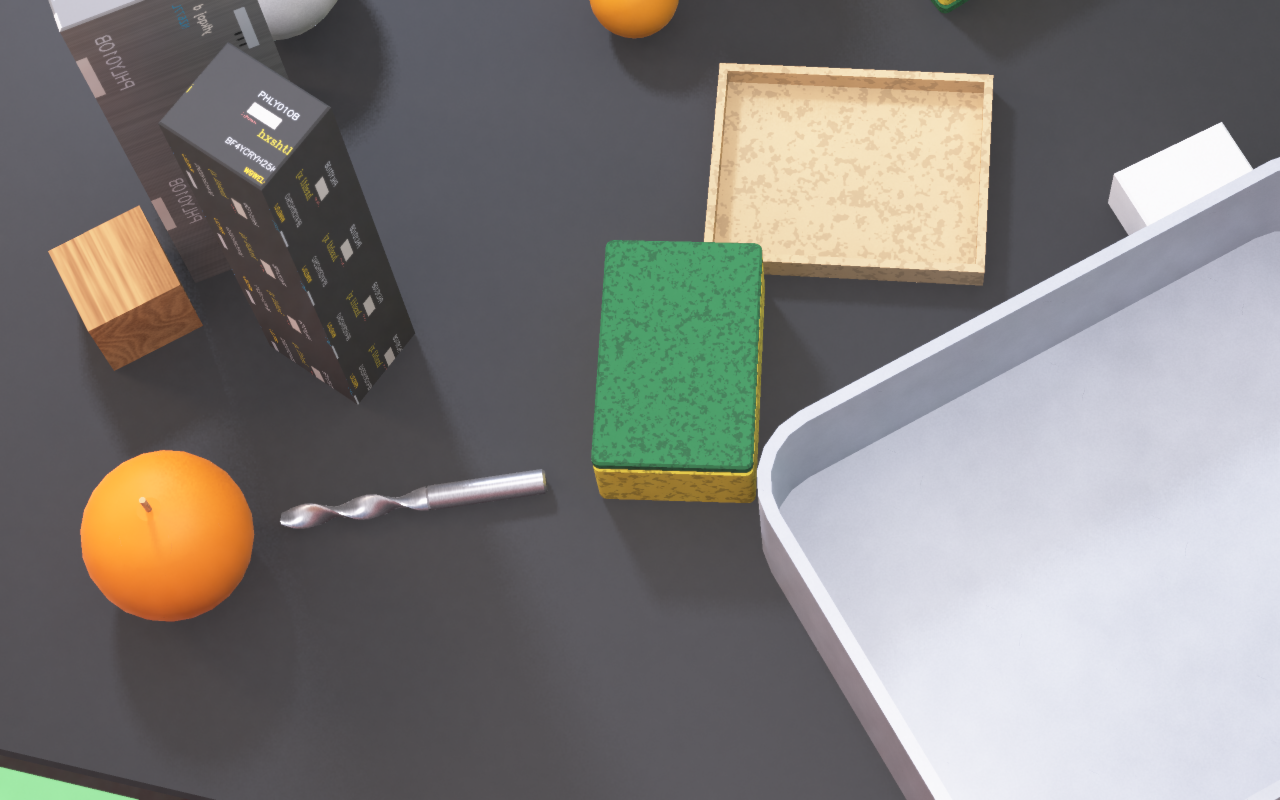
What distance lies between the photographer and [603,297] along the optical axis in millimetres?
1053

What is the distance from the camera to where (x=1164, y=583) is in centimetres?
103.2

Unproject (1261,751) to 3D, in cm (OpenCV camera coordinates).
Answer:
(23.5, 13.3, 100.4)

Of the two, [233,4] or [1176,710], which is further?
[1176,710]

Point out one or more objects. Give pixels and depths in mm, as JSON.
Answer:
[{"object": "box", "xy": [290, 220], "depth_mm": 939}, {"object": "tray", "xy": [853, 171], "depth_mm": 1108}]

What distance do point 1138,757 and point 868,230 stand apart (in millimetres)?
243

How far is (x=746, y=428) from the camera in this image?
1.03 meters

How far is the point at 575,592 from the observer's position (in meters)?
1.05

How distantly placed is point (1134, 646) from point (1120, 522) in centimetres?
5.1

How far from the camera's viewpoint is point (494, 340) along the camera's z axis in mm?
1094

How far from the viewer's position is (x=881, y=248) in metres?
1.09

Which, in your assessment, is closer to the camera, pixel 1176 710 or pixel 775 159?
pixel 1176 710

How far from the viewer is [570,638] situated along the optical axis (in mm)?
1043

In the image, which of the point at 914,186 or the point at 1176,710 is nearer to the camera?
the point at 1176,710

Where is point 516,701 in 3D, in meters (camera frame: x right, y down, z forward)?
(-0.048, 0.117, 1.035)

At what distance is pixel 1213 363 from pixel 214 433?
0.41 metres

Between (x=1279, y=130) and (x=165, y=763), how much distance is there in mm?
521

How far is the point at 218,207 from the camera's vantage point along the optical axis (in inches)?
37.92
